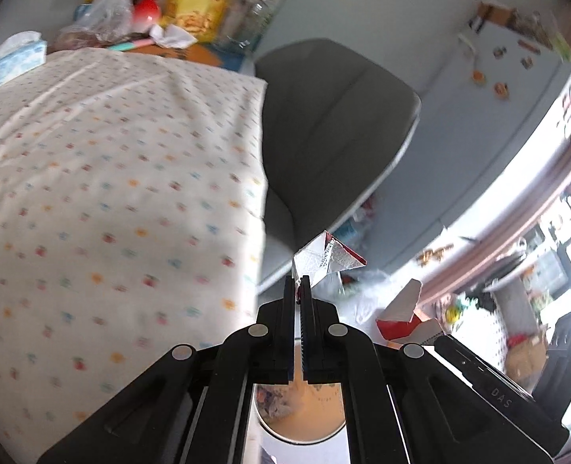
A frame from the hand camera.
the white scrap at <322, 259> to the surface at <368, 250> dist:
102 centimeters.
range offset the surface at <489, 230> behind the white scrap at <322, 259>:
68 centimeters.
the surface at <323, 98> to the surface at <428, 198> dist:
57 centimeters.
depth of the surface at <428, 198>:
82 centimeters.
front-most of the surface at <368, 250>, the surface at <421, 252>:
The surface at <421, 252>.
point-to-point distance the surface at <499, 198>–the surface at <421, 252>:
39 centimeters.
